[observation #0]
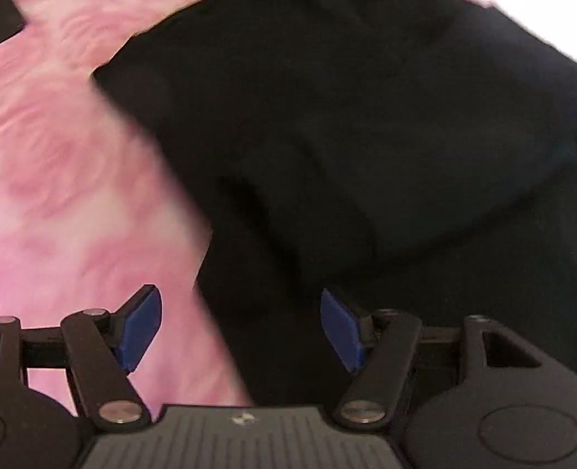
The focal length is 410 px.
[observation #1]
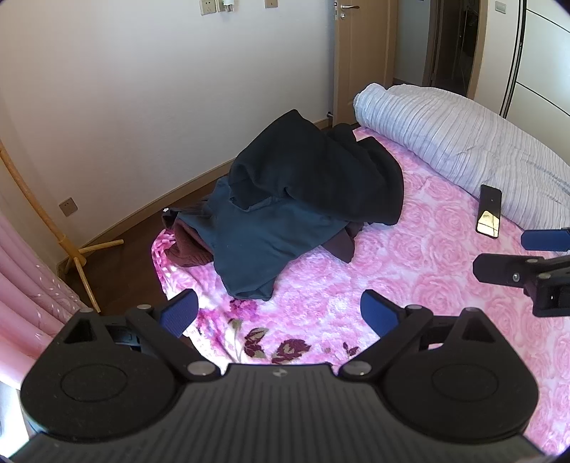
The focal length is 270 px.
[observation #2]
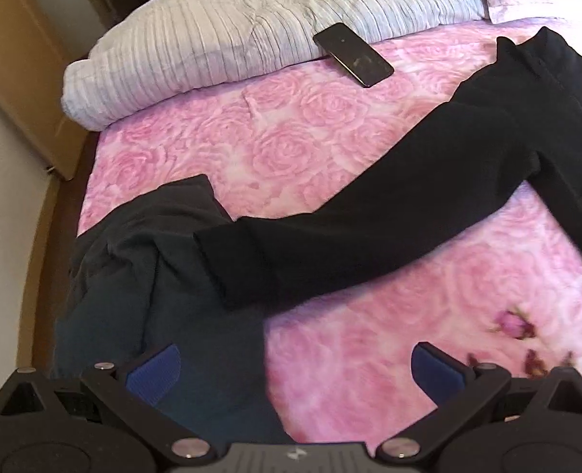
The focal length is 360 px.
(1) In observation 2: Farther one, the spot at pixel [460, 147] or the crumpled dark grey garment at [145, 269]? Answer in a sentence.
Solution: The farther one is the spot at pixel [460, 147].
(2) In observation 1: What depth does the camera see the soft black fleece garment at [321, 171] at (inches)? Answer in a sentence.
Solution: It's roughly 20.9 inches from the lens.
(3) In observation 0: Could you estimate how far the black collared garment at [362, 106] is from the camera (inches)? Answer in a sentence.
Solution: The black collared garment at [362, 106] sits about 12.1 inches away.
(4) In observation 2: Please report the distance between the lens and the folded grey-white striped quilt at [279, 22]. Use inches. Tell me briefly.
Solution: Close to 24.5 inches.
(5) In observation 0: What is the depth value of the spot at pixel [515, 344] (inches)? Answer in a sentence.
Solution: The spot at pixel [515, 344] sits about 3.4 inches away.
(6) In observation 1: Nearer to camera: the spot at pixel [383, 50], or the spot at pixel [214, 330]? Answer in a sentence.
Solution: It's the spot at pixel [214, 330].
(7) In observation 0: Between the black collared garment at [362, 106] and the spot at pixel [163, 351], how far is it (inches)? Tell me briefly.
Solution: 8.9 inches
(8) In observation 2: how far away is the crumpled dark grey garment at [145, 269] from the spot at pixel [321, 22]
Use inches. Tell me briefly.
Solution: About 23.1 inches, straight-line.
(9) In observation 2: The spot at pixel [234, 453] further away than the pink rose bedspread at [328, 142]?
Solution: No.
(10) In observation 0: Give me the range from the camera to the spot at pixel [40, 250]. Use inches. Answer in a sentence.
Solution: The spot at pixel [40, 250] sits about 8.6 inches away.
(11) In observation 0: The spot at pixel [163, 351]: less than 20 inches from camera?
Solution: Yes.
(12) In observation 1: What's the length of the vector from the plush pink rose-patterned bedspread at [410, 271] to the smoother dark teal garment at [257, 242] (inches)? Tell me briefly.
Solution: Close to 13.1 inches.
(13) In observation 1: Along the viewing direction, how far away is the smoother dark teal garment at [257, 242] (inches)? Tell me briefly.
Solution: Somewhere near 19.6 inches.
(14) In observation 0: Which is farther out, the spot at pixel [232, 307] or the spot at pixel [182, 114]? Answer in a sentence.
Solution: The spot at pixel [182, 114] is further away.
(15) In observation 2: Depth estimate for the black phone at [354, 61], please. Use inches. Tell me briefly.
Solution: Roughly 23.8 inches.
